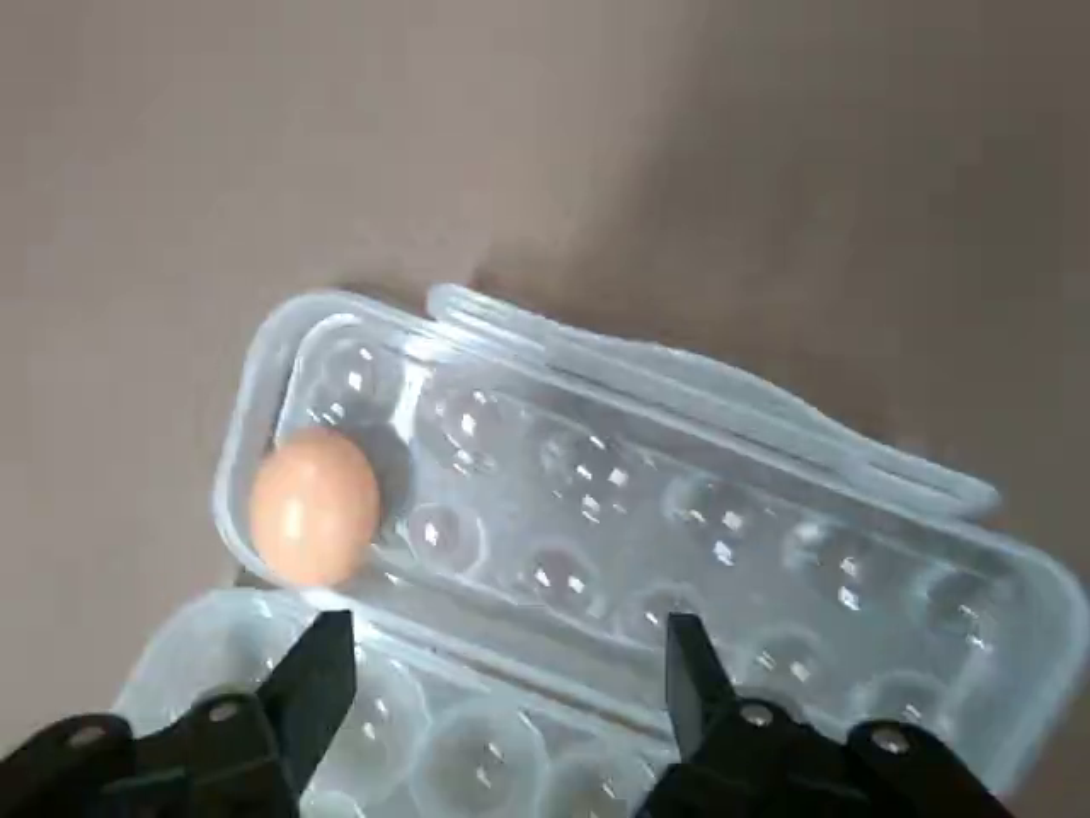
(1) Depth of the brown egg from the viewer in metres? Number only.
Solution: 0.215
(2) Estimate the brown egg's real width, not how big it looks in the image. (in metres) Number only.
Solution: 0.041
